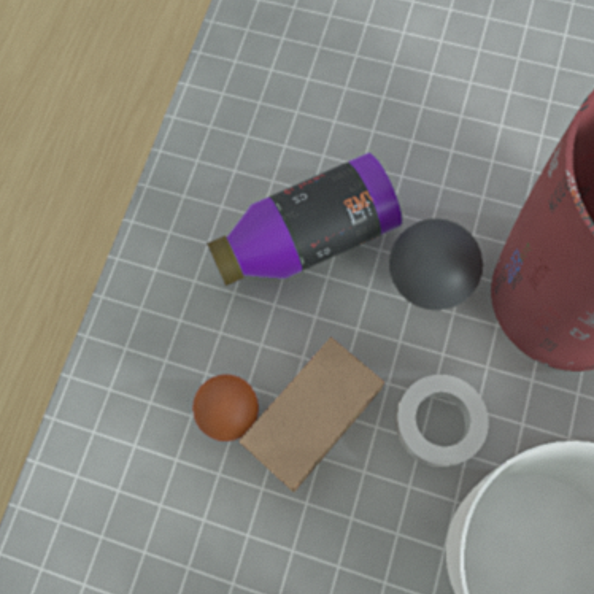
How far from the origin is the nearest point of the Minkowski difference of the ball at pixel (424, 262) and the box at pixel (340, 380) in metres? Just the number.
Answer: 0.048
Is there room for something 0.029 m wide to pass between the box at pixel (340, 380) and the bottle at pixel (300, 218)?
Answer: Yes
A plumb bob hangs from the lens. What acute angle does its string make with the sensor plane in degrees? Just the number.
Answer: 74
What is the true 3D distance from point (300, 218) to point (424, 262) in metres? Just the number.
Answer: 0.078
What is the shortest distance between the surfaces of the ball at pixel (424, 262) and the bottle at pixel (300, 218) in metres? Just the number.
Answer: 0.005
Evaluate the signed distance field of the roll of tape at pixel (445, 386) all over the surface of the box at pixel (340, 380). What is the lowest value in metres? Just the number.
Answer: 0.013
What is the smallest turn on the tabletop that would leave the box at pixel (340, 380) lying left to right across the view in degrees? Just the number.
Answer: 49
